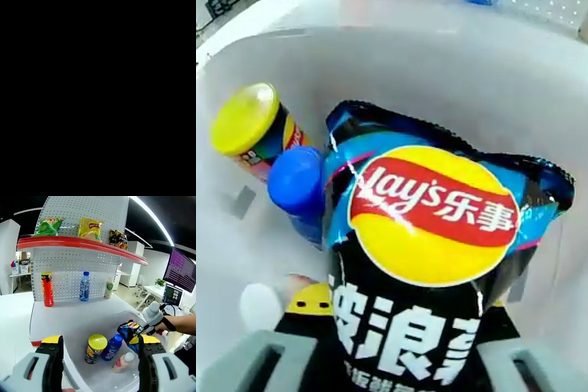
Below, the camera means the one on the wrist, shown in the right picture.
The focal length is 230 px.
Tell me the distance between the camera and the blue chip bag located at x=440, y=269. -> 56 mm
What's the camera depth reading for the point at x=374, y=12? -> 271 mm
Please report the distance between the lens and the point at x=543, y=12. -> 251 mm
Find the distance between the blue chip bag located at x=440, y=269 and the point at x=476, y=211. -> 21 mm
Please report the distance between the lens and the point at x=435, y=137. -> 89 mm
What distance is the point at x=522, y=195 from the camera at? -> 73 mm
